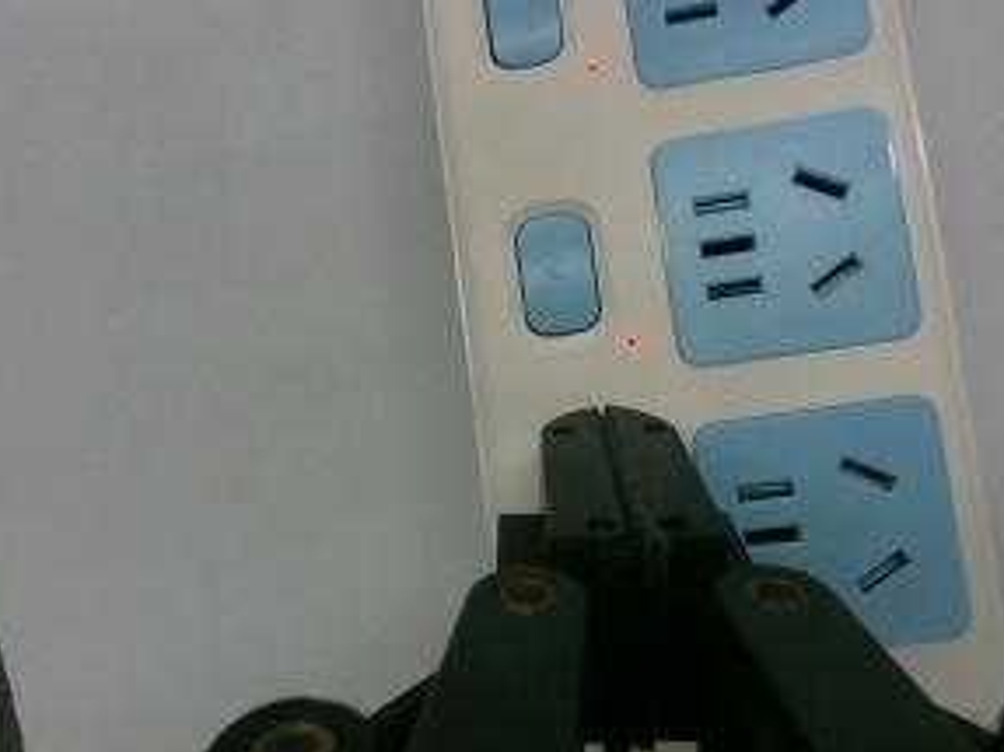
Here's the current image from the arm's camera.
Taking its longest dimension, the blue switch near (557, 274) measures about 18 millimeters.
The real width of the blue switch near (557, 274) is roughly 11 millimeters.
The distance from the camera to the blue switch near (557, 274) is 113 millimeters.
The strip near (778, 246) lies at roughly 109 millimeters from the camera.
